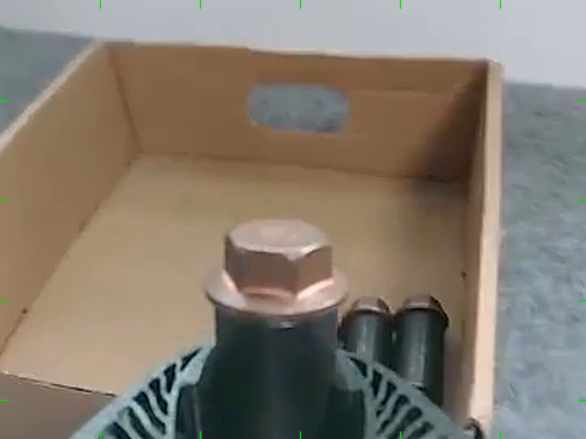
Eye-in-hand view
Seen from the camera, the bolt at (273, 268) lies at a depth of 10.8 cm.
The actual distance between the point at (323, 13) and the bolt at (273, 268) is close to 36.8 cm.
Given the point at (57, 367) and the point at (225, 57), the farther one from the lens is the point at (225, 57).
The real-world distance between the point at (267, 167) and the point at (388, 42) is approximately 13.0 cm.
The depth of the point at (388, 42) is 44.8 cm.
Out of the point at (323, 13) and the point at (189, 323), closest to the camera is the point at (189, 323).
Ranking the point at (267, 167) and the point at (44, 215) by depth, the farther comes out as the point at (267, 167).
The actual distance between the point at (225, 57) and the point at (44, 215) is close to 10.6 cm.
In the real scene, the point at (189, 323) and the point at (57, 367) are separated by 5.3 cm, point to point.
